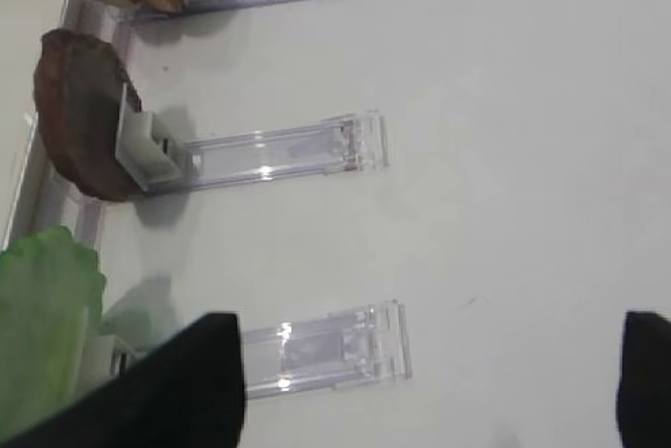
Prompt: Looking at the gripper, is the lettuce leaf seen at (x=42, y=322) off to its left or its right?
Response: left

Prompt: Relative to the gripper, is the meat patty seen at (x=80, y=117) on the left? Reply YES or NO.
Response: YES

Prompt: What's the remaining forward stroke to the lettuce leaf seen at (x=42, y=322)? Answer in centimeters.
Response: 11.5 centimeters

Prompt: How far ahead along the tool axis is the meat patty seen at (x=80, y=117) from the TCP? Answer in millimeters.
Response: 191 millimeters

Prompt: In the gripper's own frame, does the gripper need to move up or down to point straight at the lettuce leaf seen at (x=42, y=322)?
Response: down

